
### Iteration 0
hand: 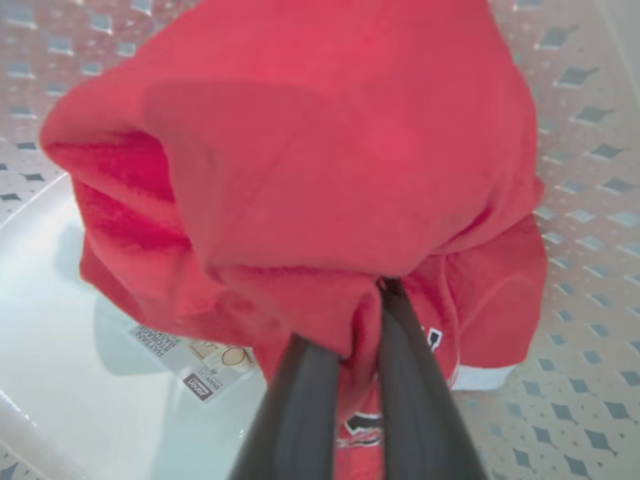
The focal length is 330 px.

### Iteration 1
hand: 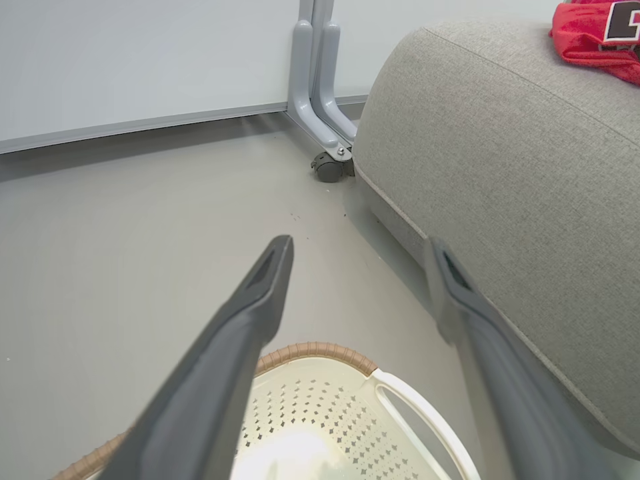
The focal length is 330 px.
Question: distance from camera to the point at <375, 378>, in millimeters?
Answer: Approx. 265 millimetres.

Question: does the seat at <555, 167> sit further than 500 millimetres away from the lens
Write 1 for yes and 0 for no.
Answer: 0

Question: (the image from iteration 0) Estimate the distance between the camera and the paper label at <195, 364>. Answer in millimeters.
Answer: Approx. 193 millimetres.

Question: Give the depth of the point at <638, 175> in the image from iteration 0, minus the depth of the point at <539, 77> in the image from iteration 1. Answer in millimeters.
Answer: -202 millimetres.

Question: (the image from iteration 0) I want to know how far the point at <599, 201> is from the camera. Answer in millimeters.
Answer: Approx. 107 millimetres.

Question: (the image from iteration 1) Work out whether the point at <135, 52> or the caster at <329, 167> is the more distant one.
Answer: The caster at <329, 167>.

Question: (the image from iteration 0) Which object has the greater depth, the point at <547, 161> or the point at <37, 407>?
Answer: The point at <37, 407>.

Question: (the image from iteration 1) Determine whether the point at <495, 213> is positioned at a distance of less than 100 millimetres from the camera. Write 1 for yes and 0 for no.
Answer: 0

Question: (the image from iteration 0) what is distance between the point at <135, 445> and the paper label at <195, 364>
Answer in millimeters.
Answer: Approx. 58 millimetres.

